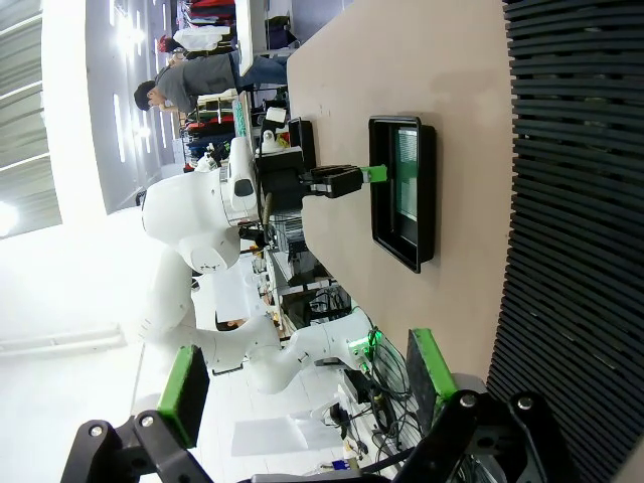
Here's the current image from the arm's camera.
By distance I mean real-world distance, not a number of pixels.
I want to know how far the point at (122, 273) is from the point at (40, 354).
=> About 168.9 cm apart.
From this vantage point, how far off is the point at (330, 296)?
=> It's roughly 329.8 cm from the lens.
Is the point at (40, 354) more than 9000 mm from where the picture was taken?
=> No.
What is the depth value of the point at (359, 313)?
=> 116.7 cm, roughly.
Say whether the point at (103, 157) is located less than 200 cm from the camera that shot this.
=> No.
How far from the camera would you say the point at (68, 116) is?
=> The camera is 311.4 cm from the point at (68, 116).
